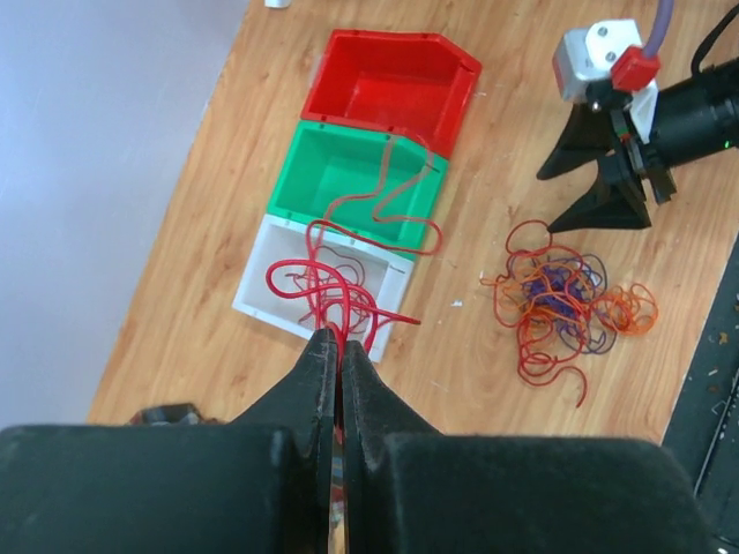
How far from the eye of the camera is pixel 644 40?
0.548m

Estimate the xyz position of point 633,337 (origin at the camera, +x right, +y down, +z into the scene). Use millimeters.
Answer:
(257, 59, 499)

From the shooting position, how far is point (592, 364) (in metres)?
0.508

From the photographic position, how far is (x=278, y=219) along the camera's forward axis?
583 mm

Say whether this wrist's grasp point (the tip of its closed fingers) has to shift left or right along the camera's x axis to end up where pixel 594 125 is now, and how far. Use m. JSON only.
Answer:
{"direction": "right", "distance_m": 0.189}

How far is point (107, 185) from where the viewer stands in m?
0.663

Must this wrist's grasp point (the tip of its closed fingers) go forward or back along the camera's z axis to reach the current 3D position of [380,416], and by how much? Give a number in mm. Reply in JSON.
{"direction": "back", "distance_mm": 63}

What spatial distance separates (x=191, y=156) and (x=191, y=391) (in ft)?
1.177

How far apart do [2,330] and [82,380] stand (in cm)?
15.6

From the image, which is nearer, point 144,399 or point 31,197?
point 31,197

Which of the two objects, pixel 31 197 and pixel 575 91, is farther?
pixel 31 197

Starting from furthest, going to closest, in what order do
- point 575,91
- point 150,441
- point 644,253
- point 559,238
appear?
point 559,238 > point 644,253 > point 575,91 > point 150,441

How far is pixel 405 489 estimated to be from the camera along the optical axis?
0.033 metres

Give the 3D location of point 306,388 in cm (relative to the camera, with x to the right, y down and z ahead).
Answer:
(-1.3, 2.2, 9.8)

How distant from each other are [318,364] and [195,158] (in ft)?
2.373

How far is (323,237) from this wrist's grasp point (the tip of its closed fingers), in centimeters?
42.1

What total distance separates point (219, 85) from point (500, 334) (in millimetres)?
565

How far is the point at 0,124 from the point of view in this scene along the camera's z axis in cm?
52.8

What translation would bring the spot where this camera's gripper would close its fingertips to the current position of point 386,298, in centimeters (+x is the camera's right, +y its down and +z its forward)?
(2.7, 0.4, 41.0)

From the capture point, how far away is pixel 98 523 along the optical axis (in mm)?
29

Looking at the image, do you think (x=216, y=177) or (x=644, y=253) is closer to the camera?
(x=644, y=253)

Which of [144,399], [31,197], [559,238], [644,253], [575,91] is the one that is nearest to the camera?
[575,91]

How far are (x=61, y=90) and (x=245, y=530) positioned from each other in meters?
0.696

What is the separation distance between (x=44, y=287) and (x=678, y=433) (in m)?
0.741

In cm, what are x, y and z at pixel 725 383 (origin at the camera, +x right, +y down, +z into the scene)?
(32.4, 9.7, 46.7)

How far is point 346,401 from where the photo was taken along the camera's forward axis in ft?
0.309

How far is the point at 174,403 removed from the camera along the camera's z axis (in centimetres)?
68.7
